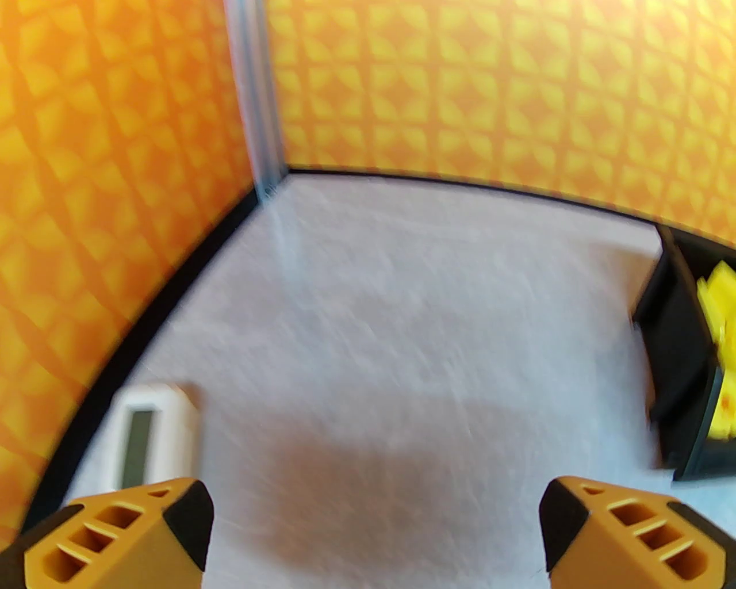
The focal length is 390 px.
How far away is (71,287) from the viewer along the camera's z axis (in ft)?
0.750

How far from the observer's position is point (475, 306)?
0.914 ft

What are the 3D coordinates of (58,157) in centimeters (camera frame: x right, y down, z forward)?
(-22.2, -10.9, 18.8)

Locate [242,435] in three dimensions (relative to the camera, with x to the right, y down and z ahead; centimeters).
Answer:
(-7.4, 7.7, 21.5)

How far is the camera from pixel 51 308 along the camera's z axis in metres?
0.210

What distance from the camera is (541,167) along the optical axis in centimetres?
39.3

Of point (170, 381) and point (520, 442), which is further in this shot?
point (170, 381)

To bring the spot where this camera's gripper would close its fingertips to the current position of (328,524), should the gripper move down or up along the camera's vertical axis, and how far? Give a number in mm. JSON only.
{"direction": "down", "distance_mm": 66}

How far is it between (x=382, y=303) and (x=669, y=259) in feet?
0.718

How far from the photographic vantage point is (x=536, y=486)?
0.180 meters

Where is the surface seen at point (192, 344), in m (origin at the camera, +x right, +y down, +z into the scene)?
(-0.130, 0.027, 0.269)

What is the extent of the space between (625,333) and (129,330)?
0.419 m

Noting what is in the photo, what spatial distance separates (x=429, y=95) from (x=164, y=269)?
1.099ft

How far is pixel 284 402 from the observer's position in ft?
0.758

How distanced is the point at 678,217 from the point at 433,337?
40.2 centimetres

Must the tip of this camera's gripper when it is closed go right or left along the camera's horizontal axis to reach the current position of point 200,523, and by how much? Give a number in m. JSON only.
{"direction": "left", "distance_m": 0.038}

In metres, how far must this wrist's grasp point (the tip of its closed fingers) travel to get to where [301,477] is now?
0.118

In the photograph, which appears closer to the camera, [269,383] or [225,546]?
[225,546]

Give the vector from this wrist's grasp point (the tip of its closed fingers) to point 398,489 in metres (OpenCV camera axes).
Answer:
(0.022, 0.050, 0.096)

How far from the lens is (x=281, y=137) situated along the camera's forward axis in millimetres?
453

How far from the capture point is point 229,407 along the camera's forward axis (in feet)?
0.754

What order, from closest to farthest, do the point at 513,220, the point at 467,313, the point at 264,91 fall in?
the point at 467,313 < the point at 513,220 < the point at 264,91

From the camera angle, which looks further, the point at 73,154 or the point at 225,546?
the point at 73,154

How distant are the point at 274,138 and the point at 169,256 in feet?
0.672

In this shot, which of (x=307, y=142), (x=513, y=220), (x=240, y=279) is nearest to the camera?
(x=240, y=279)

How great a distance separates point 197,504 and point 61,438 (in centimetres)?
24.7

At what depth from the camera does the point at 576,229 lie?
0.347m
